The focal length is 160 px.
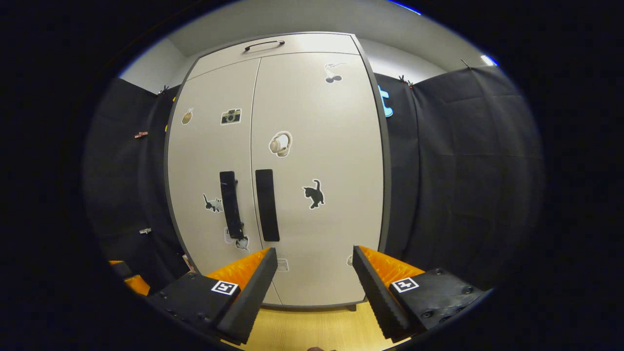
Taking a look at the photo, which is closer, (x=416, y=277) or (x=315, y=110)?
(x=416, y=277)

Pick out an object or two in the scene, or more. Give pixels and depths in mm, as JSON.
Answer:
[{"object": "cabinet", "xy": [316, 122], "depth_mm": 272}]

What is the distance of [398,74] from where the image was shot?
2.672 feet

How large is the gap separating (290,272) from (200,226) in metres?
0.244

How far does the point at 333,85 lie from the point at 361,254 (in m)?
0.330

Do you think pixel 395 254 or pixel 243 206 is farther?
pixel 395 254

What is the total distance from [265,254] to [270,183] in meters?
0.142

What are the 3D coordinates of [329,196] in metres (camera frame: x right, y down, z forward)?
(0.031, 0.036, 0.283)

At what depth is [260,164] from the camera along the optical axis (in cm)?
27.6

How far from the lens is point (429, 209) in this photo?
28.73 inches

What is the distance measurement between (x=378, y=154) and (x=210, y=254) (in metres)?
0.473

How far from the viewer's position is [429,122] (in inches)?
27.65

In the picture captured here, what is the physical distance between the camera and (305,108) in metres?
0.269

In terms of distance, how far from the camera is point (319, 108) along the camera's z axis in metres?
0.270

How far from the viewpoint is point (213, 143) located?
26.8 cm

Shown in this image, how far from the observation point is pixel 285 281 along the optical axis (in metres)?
0.298

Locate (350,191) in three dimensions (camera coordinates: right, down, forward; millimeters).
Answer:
(71, 26, 283)
